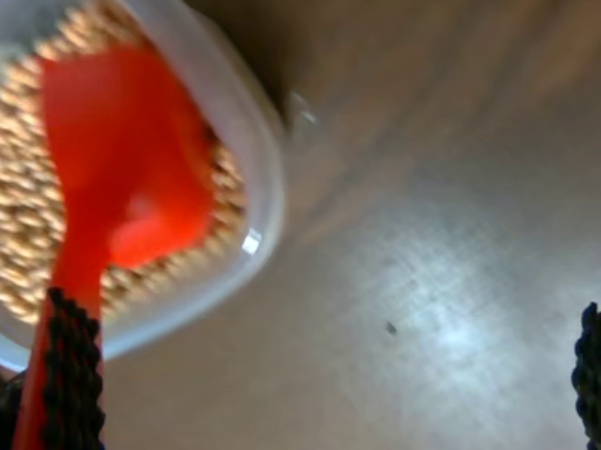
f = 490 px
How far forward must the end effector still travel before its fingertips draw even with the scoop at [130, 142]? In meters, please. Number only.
0.077
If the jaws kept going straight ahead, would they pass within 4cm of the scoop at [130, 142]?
No
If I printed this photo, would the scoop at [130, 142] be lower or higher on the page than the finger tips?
Higher
